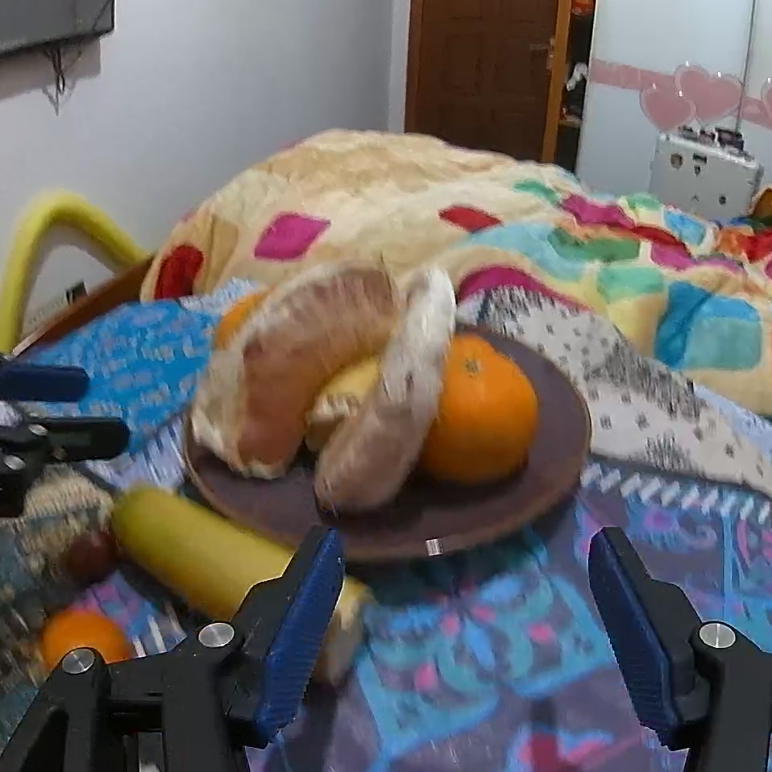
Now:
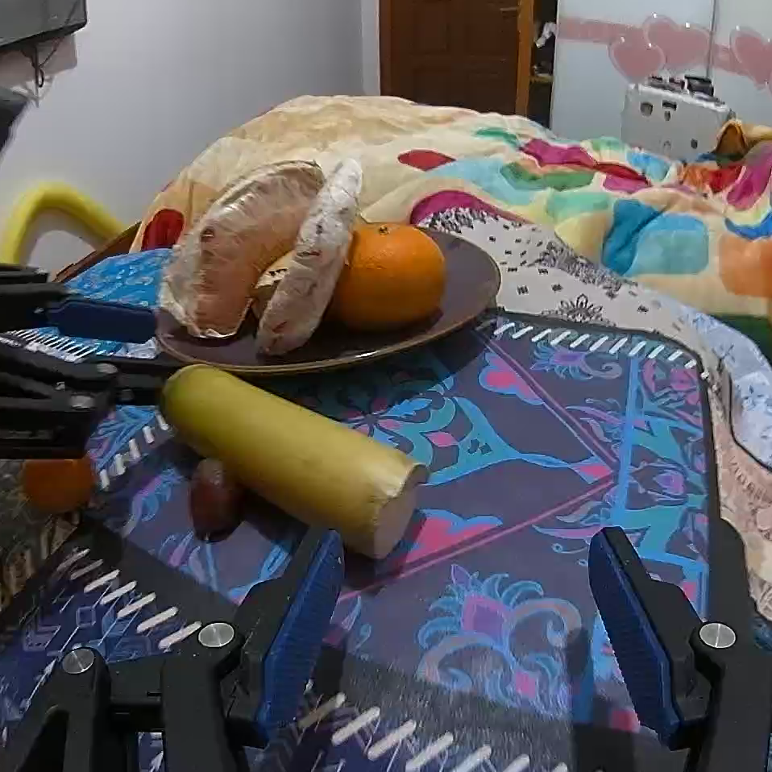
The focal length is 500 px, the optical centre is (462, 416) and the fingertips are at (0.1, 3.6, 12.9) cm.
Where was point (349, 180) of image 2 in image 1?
[440, 311]
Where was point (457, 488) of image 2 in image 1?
[561, 698]
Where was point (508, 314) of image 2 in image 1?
[593, 456]
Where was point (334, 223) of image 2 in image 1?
[428, 375]
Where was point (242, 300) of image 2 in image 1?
[293, 430]
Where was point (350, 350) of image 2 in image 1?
[429, 513]
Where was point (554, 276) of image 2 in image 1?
[636, 404]
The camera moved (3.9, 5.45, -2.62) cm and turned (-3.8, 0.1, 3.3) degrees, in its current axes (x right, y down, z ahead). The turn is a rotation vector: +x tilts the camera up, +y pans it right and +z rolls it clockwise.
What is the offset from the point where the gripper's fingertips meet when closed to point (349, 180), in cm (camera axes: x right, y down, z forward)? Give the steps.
Same point in image 1: (440, 311)
Lens distortion: too large to triangulate
Depth by eye: about 19.7 cm
Right of the camera: about -4.9 cm
Down from the camera: about -10.3 cm
From the fingertips = (right, down, depth) - fingertips = (-4.9, -10.3, 19.7) - (0.1, 3.6, 12.9) = (-5.0, -13.9, 6.8) cm
Is that point where the fingertips would close? no
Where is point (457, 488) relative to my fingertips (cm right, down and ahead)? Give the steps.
Same point in image 1: (561, 698)
Lens distortion: too large to triangulate
Depth by eye: about 17.2 cm
Right of the camera = (x - centre x) * depth / focal length = (457 - 462) * 17.2 / 500 = -0.2 cm
Down from the camera = (y - centre y) * depth / focal length = (488 - 416) * 17.2 / 500 = 2.5 cm
From the fingertips = (right, down, depth) - fingertips = (-0.2, 2.5, 17.2) - (0.1, 3.6, 12.9) = (-0.3, -1.1, 4.3) cm
Is that point where the fingertips would close? no
